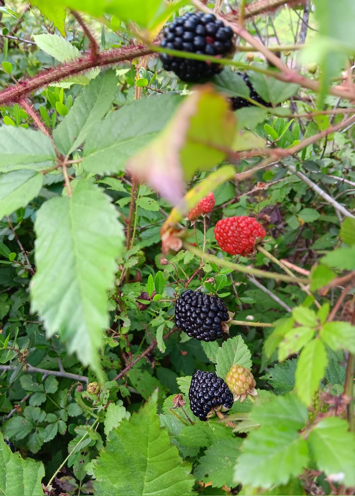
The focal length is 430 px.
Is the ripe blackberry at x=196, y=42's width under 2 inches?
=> yes
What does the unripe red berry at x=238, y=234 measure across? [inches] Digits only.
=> 0.7
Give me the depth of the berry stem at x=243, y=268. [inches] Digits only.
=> 5.4
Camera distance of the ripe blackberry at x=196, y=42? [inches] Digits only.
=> 5.0
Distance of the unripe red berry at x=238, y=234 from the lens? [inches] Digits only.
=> 8.0
